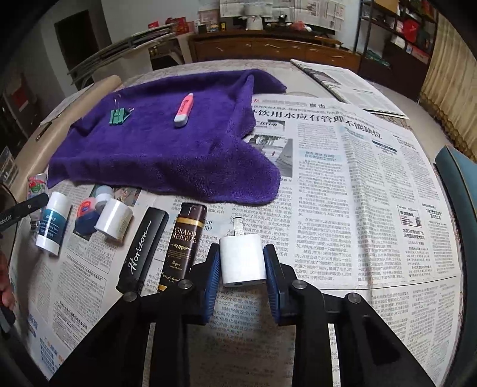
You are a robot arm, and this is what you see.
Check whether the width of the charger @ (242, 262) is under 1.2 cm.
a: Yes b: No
b
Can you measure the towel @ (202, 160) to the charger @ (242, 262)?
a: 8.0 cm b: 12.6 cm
a
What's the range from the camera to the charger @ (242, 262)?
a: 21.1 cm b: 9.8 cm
b
